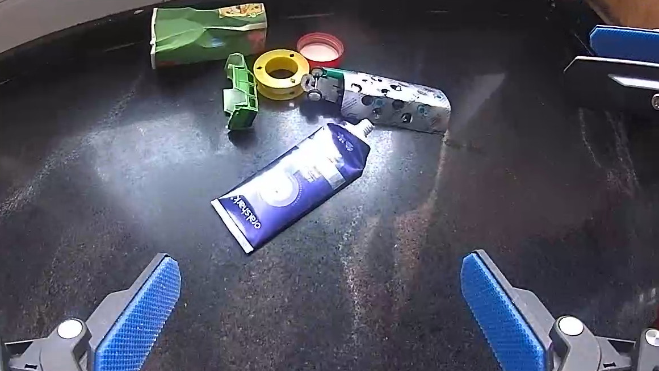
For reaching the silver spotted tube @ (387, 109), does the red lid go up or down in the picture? down
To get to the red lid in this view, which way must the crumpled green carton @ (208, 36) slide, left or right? right
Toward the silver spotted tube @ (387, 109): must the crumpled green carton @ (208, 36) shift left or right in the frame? right
